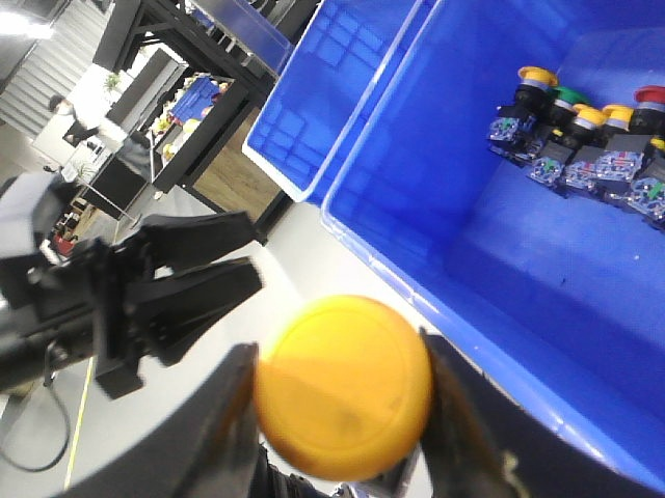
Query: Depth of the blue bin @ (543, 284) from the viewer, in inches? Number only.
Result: 18.0
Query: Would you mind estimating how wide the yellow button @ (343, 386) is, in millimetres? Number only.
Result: 36
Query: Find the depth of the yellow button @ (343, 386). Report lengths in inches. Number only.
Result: 4.0
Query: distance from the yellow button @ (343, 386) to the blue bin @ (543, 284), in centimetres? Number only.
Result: 40.3
